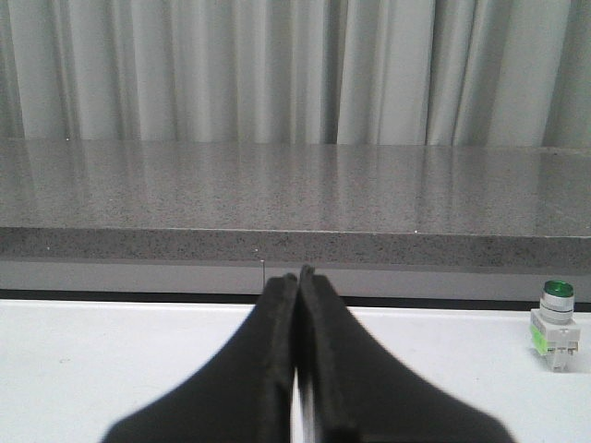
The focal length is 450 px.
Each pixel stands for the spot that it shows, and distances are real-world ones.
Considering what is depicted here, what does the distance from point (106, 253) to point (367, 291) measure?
0.314 m

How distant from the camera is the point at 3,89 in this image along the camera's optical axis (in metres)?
1.139

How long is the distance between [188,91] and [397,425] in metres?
1.144

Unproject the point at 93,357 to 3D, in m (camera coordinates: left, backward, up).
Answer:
(0.200, -0.452, -0.155)

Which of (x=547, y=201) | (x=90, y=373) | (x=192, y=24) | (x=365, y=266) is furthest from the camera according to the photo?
(x=192, y=24)

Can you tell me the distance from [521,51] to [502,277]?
2.465ft

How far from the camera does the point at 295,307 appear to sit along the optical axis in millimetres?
110

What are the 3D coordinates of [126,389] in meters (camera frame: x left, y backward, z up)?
(0.153, -0.410, -0.169)

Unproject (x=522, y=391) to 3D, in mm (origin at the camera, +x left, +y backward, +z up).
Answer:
(-200, -405, -169)

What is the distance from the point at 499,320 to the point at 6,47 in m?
1.214

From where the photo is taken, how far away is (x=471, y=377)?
0.425 meters

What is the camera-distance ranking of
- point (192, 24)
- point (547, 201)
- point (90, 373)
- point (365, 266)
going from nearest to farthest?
point (90, 373) → point (365, 266) → point (547, 201) → point (192, 24)

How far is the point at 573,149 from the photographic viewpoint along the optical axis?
1.023 metres

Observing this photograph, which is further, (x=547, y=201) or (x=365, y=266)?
(x=547, y=201)

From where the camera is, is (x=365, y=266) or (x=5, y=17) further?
(x=5, y=17)

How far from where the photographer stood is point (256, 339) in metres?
0.086

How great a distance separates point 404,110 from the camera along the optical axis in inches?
42.50

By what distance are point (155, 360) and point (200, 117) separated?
0.772 metres

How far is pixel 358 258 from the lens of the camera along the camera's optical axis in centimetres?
52.8

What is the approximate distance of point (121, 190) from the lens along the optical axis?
686 millimetres

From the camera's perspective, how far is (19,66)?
3.580 feet

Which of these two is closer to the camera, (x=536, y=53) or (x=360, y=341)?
(x=360, y=341)

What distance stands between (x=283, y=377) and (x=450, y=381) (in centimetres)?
39.2
